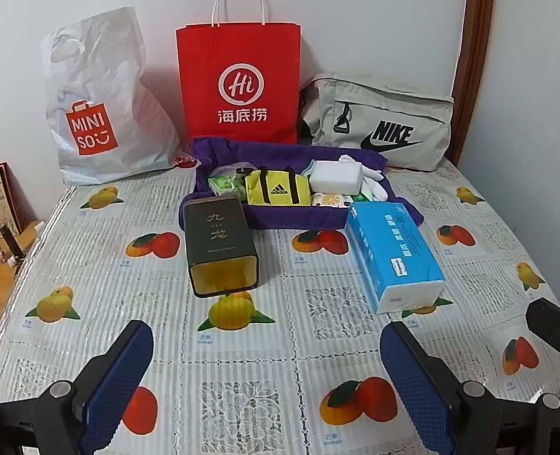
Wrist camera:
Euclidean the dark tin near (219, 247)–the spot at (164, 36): 500 millimeters.
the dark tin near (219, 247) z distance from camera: 347 millimeters.
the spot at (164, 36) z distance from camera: 538 millimeters.
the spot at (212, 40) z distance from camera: 475 millimeters.
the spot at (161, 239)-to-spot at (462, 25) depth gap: 169 millimeters.
